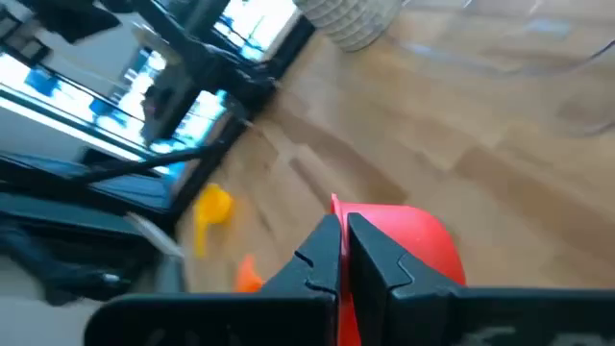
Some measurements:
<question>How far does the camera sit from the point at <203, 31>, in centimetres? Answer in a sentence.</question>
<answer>Its depth is about 93.4 centimeters.</answer>
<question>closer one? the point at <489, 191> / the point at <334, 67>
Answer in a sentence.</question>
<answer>The point at <489, 191> is in front.</answer>
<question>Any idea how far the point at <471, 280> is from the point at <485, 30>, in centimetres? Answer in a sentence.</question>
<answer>That's roughly 29.3 centimeters.</answer>
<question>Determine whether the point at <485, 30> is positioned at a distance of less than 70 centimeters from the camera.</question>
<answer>Yes.</answer>
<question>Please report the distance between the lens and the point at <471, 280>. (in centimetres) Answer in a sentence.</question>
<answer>The depth is 27.4 centimeters.</answer>
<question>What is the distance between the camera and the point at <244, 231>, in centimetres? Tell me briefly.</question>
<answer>Close to 54.7 centimeters.</answer>
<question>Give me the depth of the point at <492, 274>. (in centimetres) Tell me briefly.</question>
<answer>Roughly 26.5 centimeters from the viewpoint.</answer>
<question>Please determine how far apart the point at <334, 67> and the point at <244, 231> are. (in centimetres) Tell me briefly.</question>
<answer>Estimated: 33.6 centimeters.</answer>
